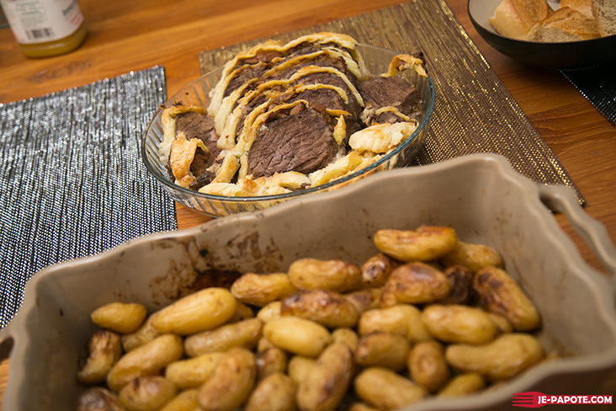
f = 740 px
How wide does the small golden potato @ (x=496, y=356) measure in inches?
Approximately 1.0 inches.
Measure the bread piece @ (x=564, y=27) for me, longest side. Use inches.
Approximately 2.7 inches.
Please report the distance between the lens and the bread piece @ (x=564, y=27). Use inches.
Approximately 29.8 inches.
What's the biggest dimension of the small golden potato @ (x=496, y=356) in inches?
Approximately 2.5 inches.
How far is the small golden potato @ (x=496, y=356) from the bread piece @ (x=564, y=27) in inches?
Approximately 16.5 inches.
